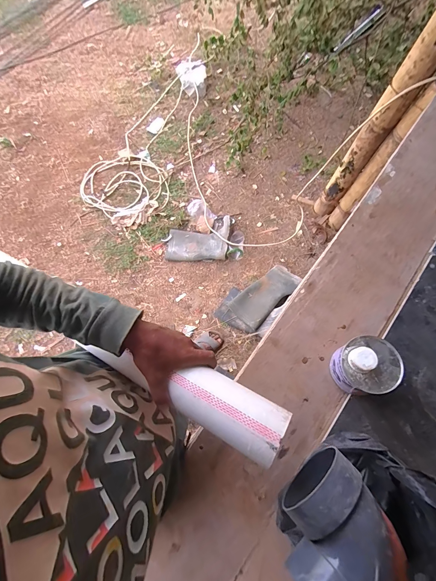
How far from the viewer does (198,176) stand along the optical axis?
1.784 metres

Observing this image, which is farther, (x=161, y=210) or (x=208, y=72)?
(x=208, y=72)

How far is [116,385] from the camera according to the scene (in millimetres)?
402

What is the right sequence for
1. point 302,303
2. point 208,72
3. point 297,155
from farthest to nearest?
point 208,72 → point 297,155 → point 302,303

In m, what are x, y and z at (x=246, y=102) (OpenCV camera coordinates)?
(0.153, -1.001, 1.464)

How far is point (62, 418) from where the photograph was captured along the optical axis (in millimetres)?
257

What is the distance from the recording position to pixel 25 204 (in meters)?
1.693

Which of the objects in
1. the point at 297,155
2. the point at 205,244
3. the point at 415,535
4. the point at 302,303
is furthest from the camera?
the point at 297,155

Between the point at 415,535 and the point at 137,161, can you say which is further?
the point at 137,161

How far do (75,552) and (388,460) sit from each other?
43.0cm

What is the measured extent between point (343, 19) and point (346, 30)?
0.121m

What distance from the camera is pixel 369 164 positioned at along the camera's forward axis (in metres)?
1.152

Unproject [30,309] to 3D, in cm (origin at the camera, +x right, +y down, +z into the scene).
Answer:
(-24.4, 2.5, 35.7)

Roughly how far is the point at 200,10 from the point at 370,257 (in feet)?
7.276

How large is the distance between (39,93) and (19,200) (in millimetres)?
904

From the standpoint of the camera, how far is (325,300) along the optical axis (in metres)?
0.623

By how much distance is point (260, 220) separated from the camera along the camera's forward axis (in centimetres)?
164.3

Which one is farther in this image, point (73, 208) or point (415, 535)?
point (73, 208)

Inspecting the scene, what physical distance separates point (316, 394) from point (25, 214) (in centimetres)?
188.4

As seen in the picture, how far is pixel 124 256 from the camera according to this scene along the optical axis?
161.9 cm

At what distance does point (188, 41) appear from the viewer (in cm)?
210.1

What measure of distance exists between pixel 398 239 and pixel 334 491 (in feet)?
1.947

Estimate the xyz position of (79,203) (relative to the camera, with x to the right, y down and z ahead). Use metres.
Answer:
(-0.847, -0.536, 1.686)
